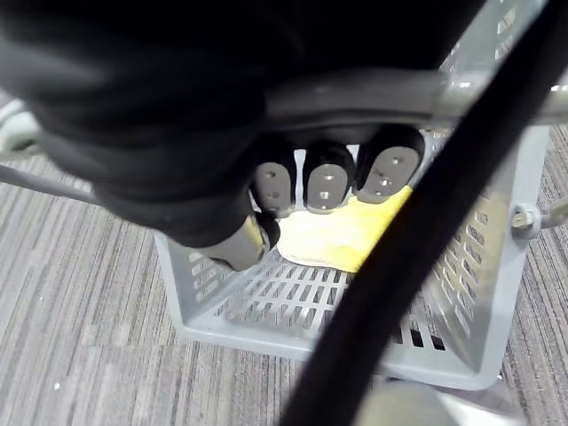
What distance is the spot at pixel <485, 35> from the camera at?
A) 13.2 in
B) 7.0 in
B
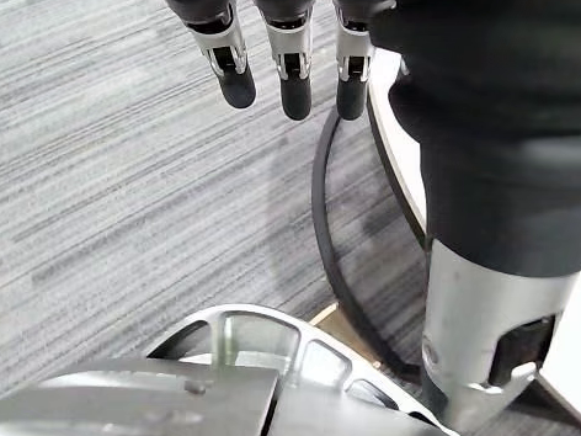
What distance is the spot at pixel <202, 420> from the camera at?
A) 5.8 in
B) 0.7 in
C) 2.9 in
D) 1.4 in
A
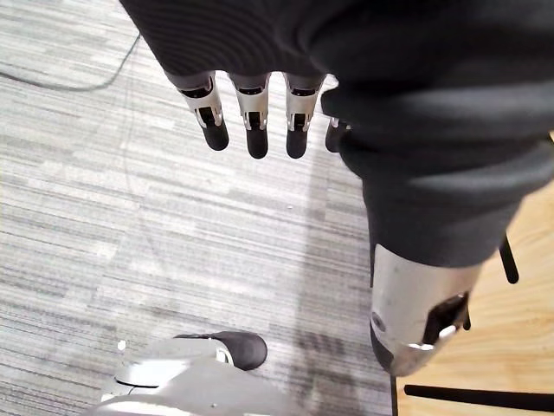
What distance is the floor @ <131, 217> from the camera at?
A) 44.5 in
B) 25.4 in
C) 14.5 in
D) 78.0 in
B
